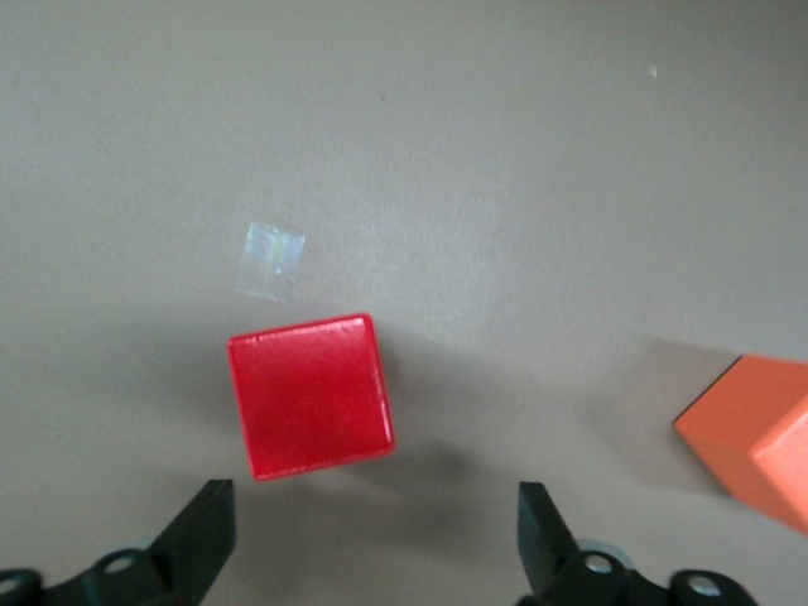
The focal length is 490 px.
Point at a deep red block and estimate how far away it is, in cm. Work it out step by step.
Position in the image: (307, 379)
Opposite edges: (241, 410), (383, 382)
Apparent size = √((383 − 241)² + (410 − 382)²) = 145 px
Physical size ≈ 4.7 cm
Distance = focal length × physical size / apparent size = 490 × 4.7 / 145 = 15.9 cm
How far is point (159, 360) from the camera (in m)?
0.205
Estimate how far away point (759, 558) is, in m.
0.231
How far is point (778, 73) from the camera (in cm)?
23.0
